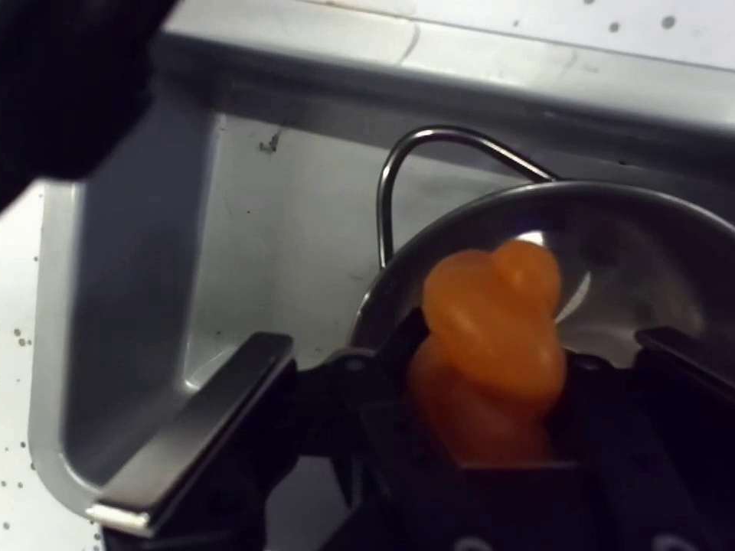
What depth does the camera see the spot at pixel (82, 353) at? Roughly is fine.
About 21 centimeters from the camera.

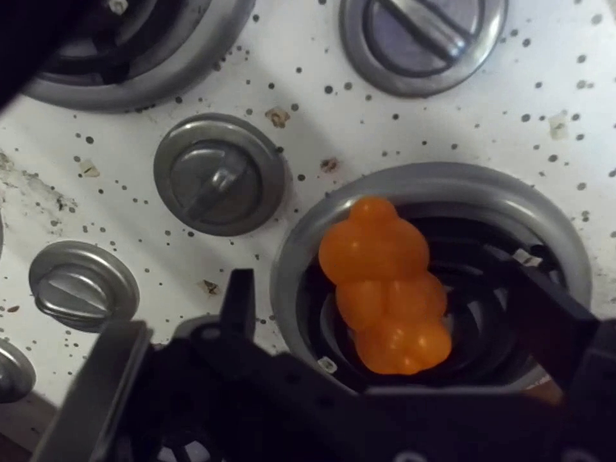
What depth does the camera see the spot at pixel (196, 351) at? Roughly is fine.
About 11 centimeters from the camera.

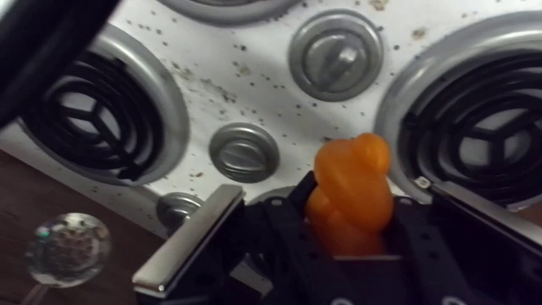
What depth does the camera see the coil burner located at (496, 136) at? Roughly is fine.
About 19 centimeters from the camera.

